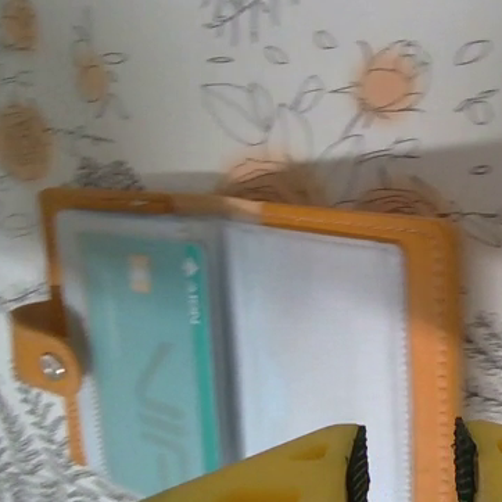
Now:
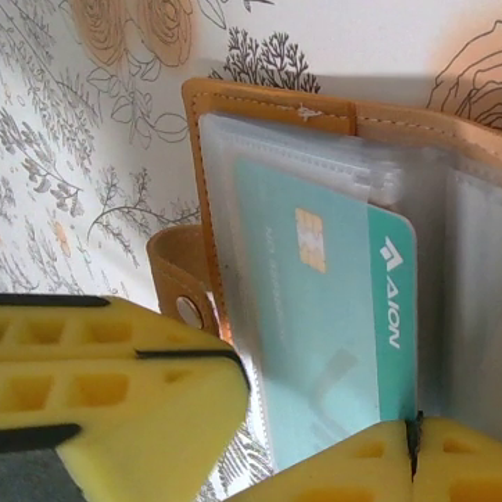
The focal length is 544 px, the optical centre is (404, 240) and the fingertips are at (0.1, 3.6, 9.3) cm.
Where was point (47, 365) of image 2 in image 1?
out of view
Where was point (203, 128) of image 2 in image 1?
[56, 220]
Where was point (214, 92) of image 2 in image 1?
[65, 196]
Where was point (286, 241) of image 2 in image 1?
[120, 281]
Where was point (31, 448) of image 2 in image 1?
out of view
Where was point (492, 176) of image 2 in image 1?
[244, 220]
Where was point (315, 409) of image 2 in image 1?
[141, 399]
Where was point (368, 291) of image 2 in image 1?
[179, 296]
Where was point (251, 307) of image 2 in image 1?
[93, 336]
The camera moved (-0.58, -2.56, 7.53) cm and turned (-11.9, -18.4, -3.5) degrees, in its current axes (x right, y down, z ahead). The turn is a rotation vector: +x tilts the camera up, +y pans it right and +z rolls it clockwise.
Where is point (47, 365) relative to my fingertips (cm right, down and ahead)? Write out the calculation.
In image 1: out of view, so can't triangulate
Depth by eye ≈ 10.6 cm
Right of the camera ≈ -7.1 cm
Down from the camera ≈ 2.5 cm
From the fingertips = (right, down, depth) − fingertips = (-7.1, 2.5, 10.6) − (0.1, 3.6, 9.3) = (-7.2, -1.1, 1.3) cm
Between the fingers? no
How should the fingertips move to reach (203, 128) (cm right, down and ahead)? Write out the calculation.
In image 1: (56, 220)
Lens distortion: small
Without the rotation = (56, 220) rotated by (11.9, 18.4, 3.5) degrees = (265, 100)
Disparity in x = 265 − 203 = 62 px
Pixels from centre = 265 − 404 = -139 px
Depth = (focal length × move right − pixels from centre × move ahead) ÷ disparity = (544 × (-0.58) − (-139) × 7.53) ÷ 62 = (-315.52 − (-1046.67)) ÷ 62 = 731.15 ÷ 62 = 11.8 cm
Right of the camera = (x − centre x) × depth ÷ focal length = (203 − 404) × 11.8 ÷ 544 = -4.4 cm
Down from the camera = (y − centre y) × depth ÷ focal length = (128 − 240) × 11.8 ÷ 544 = -2.4 cm
From the fingertips = (right, down, depth) − fingertips = (-4.4, -2.4, 11.8) − (0.1, 3.6, 9.3) = (-4.5, -6.0, 2.5) cm
Between the fingers? no
